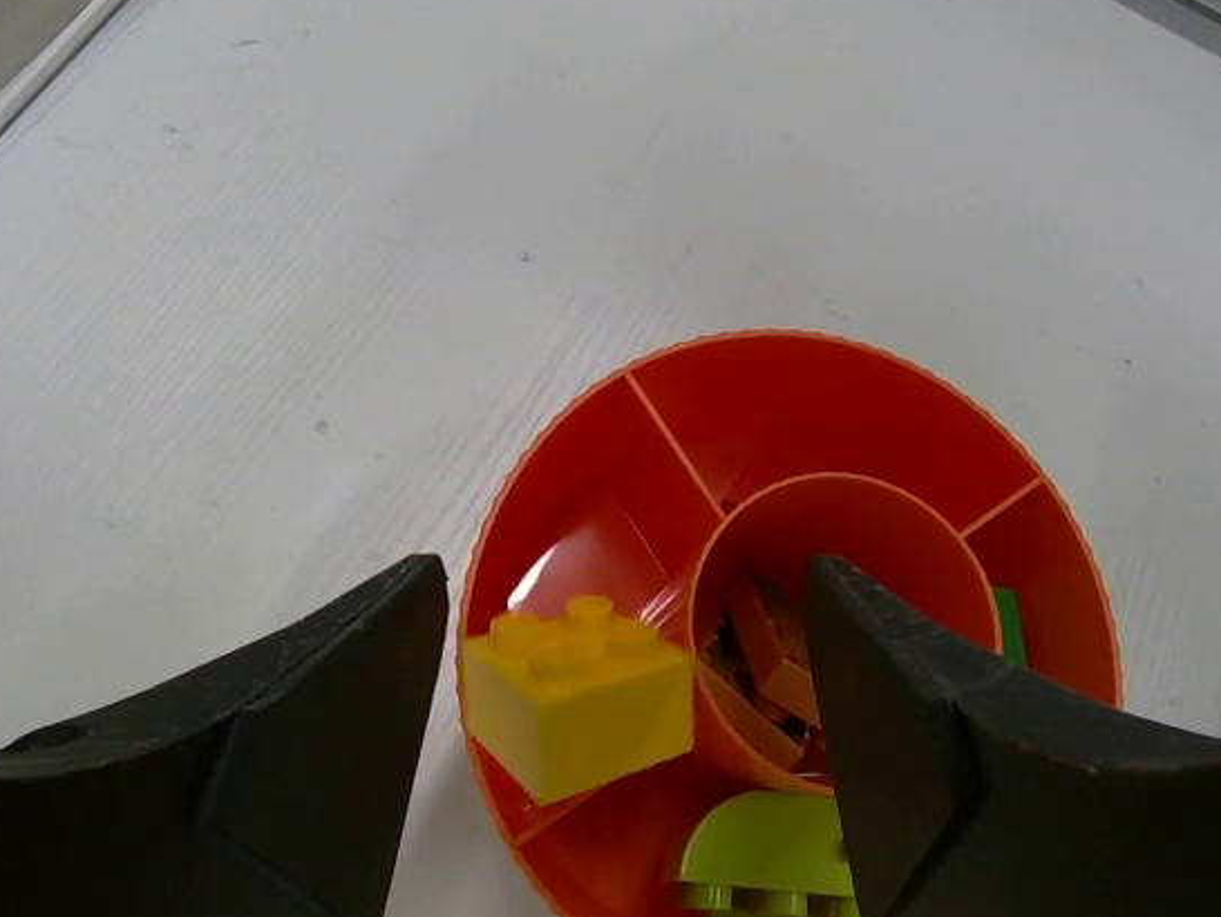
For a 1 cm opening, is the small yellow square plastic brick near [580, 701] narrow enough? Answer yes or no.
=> No.
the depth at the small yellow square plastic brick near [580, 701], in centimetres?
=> 14.8 cm.
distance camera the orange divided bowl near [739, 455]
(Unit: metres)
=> 0.254 m.
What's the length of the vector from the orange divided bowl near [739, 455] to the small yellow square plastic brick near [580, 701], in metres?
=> 0.121 m.
